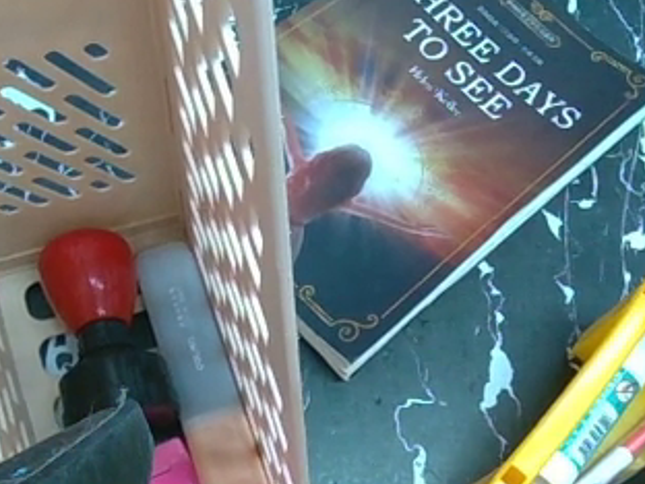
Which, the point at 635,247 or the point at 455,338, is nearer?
the point at 455,338

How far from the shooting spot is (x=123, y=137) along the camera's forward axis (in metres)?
0.307

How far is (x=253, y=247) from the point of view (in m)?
0.198

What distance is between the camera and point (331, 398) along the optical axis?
0.367m

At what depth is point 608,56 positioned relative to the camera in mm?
430

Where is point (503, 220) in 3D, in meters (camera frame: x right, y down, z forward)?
(0.079, -0.009, 0.386)

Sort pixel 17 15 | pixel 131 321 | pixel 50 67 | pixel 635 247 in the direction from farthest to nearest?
pixel 635 247, pixel 131 321, pixel 50 67, pixel 17 15

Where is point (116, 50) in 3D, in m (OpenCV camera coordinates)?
(-0.057, -0.053, 0.266)

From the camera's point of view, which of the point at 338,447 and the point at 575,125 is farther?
the point at 575,125

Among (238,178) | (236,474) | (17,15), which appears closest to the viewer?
(238,178)

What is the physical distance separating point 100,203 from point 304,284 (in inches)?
3.35

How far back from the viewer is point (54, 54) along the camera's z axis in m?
0.260

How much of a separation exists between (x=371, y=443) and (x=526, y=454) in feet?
0.296

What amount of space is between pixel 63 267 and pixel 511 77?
0.219 metres

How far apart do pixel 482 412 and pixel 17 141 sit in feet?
0.676

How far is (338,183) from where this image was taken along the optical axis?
393mm

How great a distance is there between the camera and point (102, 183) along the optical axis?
0.330 m

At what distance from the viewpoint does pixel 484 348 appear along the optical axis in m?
0.381

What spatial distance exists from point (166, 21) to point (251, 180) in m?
0.080

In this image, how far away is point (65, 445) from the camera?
0.125m

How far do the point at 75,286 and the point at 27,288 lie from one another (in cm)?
3.4

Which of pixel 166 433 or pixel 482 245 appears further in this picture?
pixel 482 245

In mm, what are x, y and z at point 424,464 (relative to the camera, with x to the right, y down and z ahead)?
(42, 91, 359)
